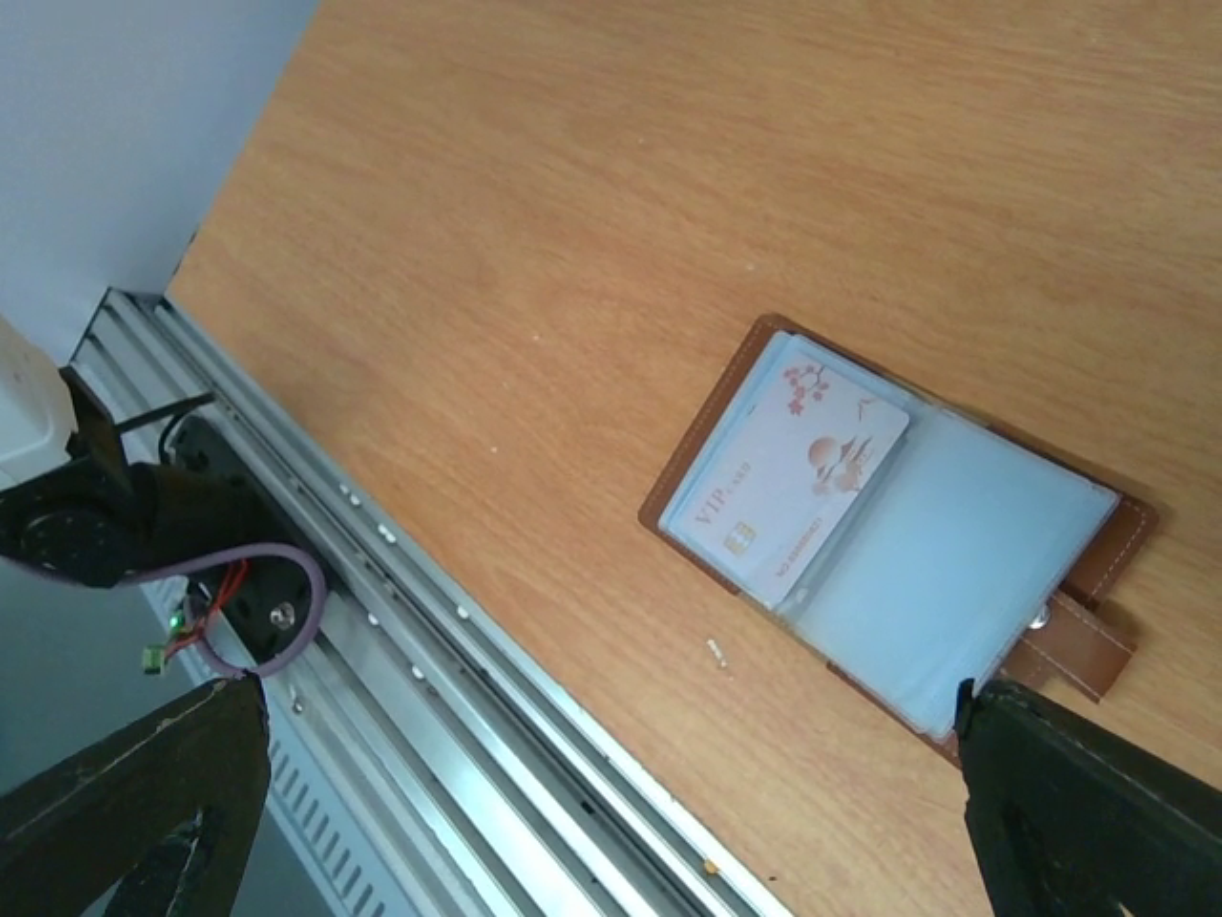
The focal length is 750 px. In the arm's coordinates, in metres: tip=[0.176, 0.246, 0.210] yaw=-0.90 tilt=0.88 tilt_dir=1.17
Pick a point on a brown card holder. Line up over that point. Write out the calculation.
Brown card holder: pixel (1075, 648)
Going straight down, the gripper lands at: (892, 692)
Offset right in the picture ≈ 0.054 m
Offset up in the picture ≈ 0.012 m
Picture right, in the arm's axes = (cos(yaw), sin(yaw)) = (cos(-0.90), sin(-0.90)) = (0.622, -0.783)
Picture up, in the arm's axes = (-sin(yaw), cos(yaw)) = (0.783, 0.622)
Move = offset right × picture right + offset up × picture up = 0.054 × (0.622, -0.783) + 0.012 × (0.783, 0.622) = (0.043, -0.035) m
New position = tip + move = (0.176, 0.246) + (0.043, -0.035) = (0.219, 0.211) m
Distance to move = √(0.043² + (-0.035)²) = 0.055 m
Lined up already (within 0.02 m)? 0.055 ≥ 0.02, so no
